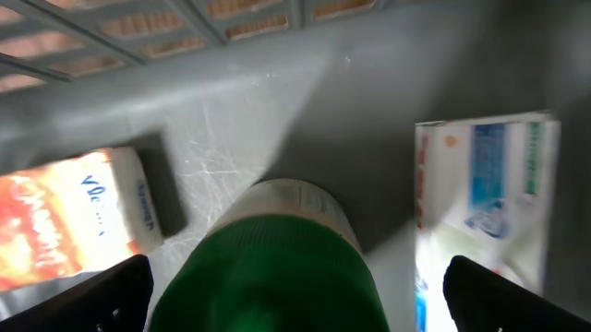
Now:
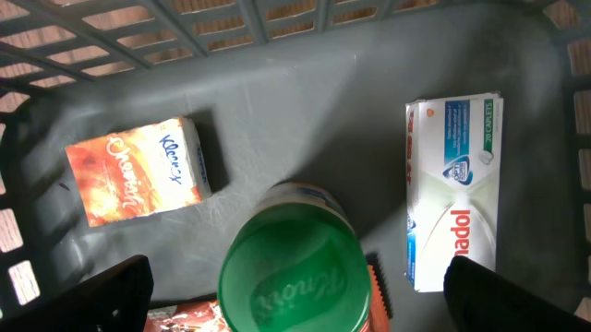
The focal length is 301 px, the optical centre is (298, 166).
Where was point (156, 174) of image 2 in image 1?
[78, 226]
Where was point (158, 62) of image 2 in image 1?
[78, 73]
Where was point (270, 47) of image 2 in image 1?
[231, 50]
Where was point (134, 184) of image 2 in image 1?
[53, 238]
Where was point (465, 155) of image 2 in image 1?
[498, 199]
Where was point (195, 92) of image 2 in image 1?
[138, 110]
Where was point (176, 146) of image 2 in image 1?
[103, 189]
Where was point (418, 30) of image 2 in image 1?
[435, 24]
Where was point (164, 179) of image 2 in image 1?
[89, 233]
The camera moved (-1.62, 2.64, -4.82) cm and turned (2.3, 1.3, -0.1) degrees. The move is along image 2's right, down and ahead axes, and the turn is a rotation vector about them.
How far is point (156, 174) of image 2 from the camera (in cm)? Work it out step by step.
In image 1: (78, 226)
Lens distortion: small
Without the rotation = (78, 226) rotated by (-2.3, -1.3, 0.1) degrees = (65, 239)
Shift in x = 65 - 156 = -91 px
Pixels from centre = 65 - 298 = -233 px
Depth = (focal length · move right - pixels from centre · move ahead) / shift = (301 · (-1.62) - (-233) · (-4.82)) / (-91) = (-487.62 - 1123.06) / (-91) = -1610.68 / (-91) = 17.7 cm
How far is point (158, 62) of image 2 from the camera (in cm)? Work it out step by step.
In image 1: (78, 73)
Lens distortion: small
Without the rotation = (78, 73) rotated by (-2.3, -1.3, 0.1) degrees = (70, 84)
Shift in x = 70 - 158 = -88 px
Pixels from centre = 70 - 298 = -228 px
Depth = (focal length · move right - pixels from centre · move ahead) / shift = (301 · (-1.62) - (-228) · (-4.82)) / (-88) = (-487.62 - 1098.96) / (-88) = -1586.58 / (-88) = 18.0 cm
